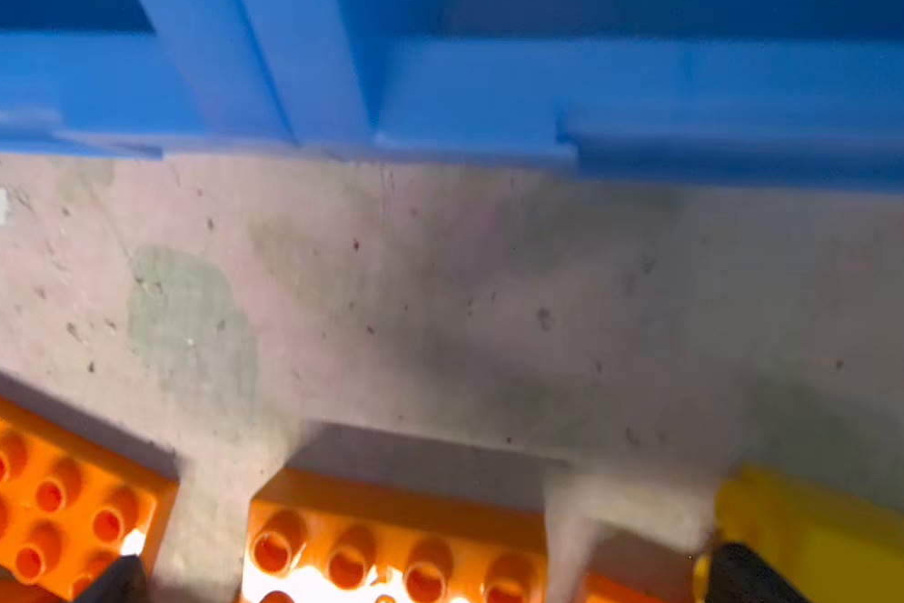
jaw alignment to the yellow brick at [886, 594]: 8.0cm right, then 1.2cm down.
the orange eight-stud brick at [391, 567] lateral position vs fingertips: 0.6cm left.
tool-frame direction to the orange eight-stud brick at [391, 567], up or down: Down.
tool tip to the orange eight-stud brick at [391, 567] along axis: 2.3cm.
